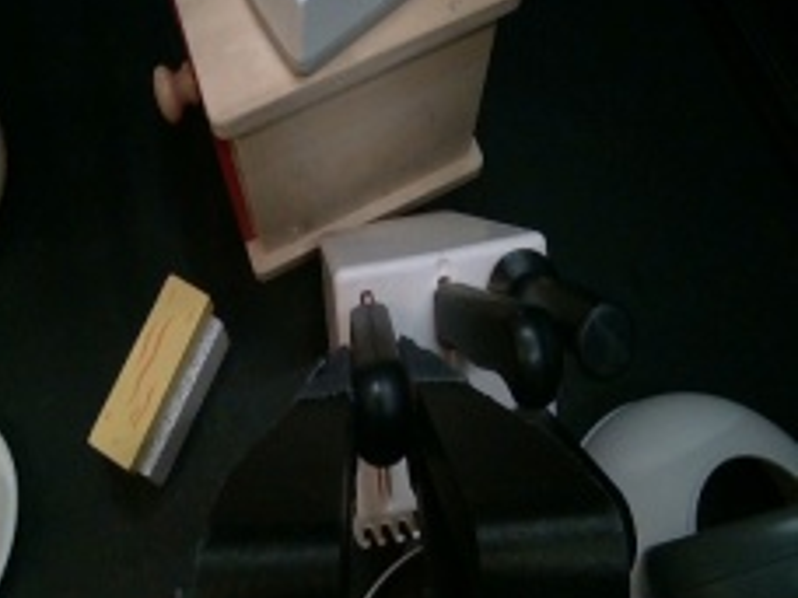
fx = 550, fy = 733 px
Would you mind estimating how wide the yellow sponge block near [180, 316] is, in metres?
That'd be about 0.026 m.
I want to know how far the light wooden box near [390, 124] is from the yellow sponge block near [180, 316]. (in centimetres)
About 12.8 cm.
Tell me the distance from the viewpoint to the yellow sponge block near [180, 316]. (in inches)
I'd say 10.9 in.
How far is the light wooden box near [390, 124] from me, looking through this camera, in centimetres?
27.7 cm or so.
